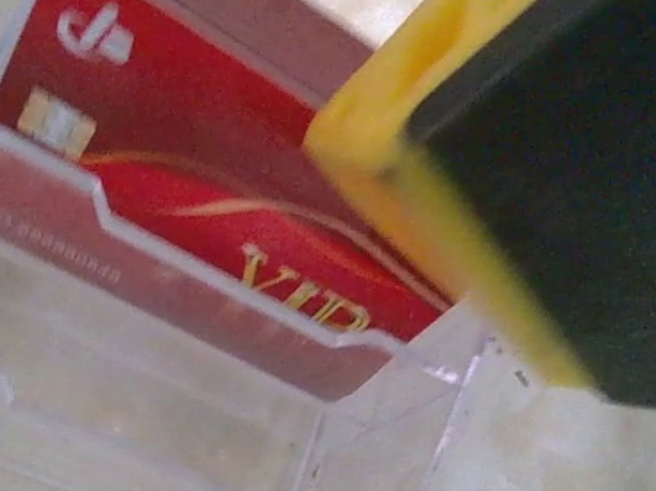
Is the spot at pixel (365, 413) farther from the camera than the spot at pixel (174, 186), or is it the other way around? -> the spot at pixel (365, 413)
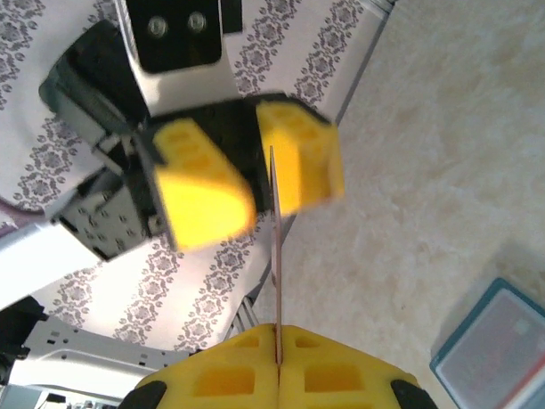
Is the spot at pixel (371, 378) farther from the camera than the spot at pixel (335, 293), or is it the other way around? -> the spot at pixel (335, 293)
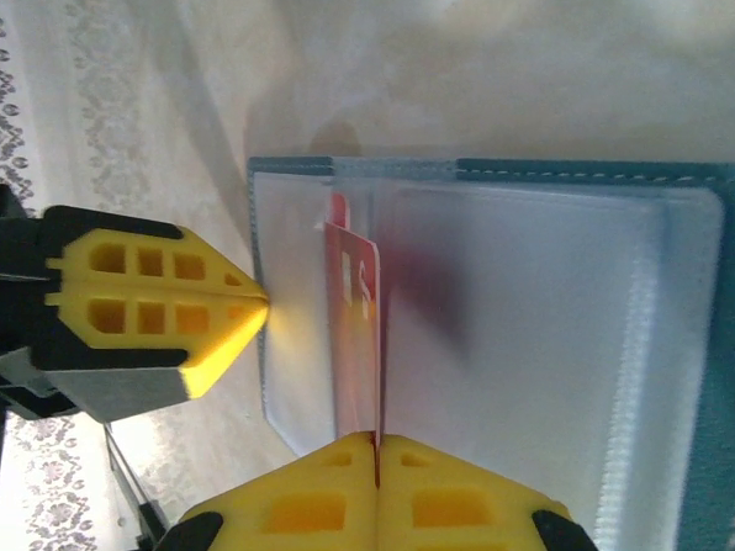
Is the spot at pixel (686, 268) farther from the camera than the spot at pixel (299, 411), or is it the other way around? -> the spot at pixel (299, 411)
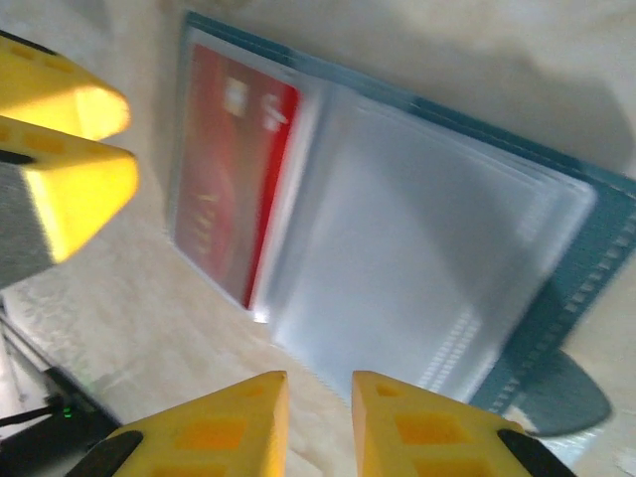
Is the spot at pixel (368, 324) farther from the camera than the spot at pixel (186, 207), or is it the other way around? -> the spot at pixel (186, 207)
